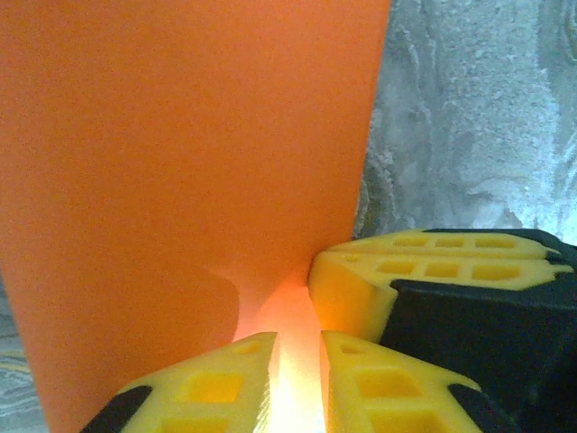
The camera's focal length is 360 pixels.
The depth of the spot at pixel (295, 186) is 4 in.
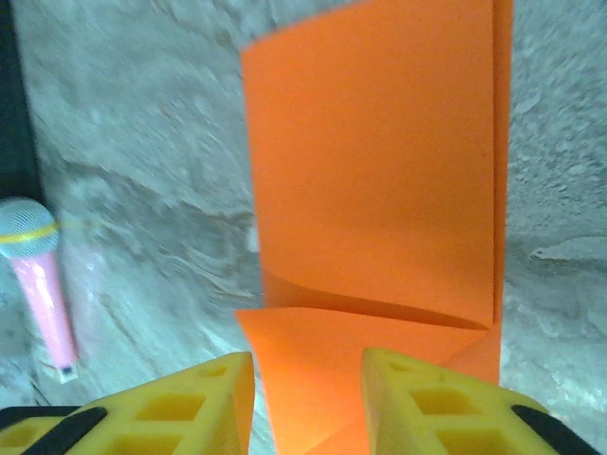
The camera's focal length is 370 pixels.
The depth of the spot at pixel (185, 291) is 9 in.
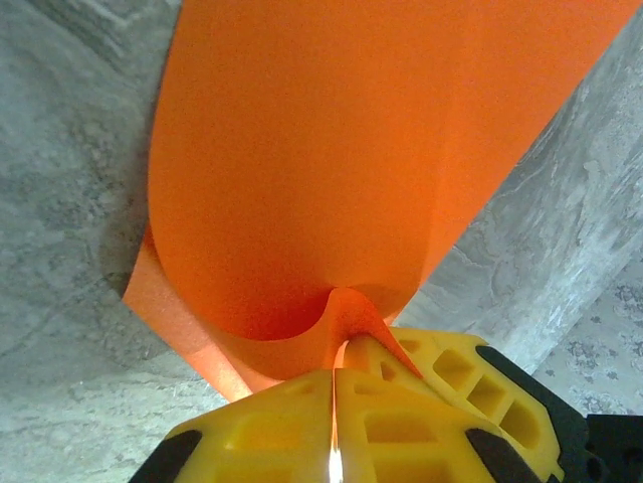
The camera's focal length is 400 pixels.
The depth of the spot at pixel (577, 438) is 4 in.
